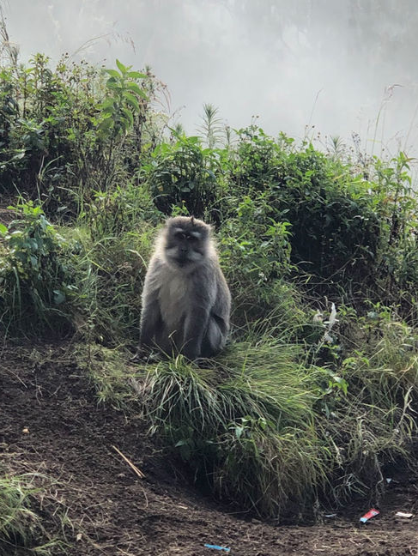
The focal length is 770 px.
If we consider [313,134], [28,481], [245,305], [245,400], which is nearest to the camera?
[28,481]

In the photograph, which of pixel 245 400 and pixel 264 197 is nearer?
pixel 245 400

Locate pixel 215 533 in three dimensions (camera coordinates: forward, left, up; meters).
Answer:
(3.71, -0.03, -1.23)

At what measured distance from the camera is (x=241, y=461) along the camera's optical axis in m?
4.30

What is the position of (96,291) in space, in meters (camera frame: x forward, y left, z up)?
(5.25, 0.76, -0.09)

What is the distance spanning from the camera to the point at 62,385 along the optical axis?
446 cm

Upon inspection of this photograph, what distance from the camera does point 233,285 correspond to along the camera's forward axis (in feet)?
19.3

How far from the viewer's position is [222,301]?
526 cm

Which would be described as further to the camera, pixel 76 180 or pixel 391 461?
pixel 76 180

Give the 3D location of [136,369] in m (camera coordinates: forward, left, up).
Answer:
(4.83, 0.46, -0.57)

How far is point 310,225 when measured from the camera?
6.76m

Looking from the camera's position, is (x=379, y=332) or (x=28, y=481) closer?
(x=28, y=481)

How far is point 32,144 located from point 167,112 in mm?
1709

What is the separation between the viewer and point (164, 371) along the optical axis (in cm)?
465

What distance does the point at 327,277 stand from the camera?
6.74 m

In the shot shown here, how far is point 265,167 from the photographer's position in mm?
6841

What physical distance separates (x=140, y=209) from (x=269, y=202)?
3.89ft

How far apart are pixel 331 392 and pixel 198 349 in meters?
0.95

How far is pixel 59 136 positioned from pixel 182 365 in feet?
9.56

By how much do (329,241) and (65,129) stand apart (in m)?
2.48

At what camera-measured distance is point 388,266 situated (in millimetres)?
6633

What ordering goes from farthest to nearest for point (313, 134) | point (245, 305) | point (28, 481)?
point (313, 134), point (245, 305), point (28, 481)

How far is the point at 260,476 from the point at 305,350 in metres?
1.52
